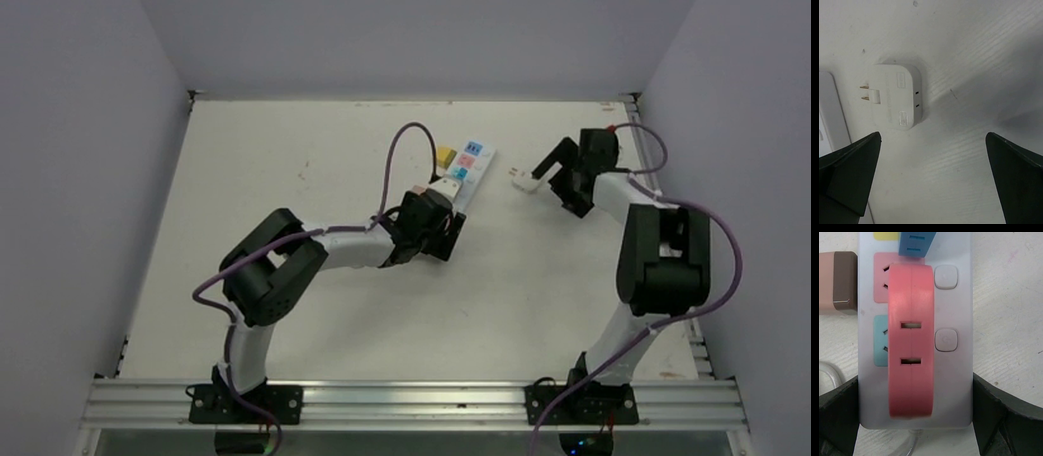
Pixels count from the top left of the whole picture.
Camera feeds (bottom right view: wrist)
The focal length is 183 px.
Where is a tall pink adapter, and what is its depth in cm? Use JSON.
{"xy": [911, 339], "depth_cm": 8.9}
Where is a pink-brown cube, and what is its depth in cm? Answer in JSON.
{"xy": [822, 283], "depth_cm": 11.8}
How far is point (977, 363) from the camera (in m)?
0.14
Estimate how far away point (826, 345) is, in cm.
14.4
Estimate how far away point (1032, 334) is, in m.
0.14
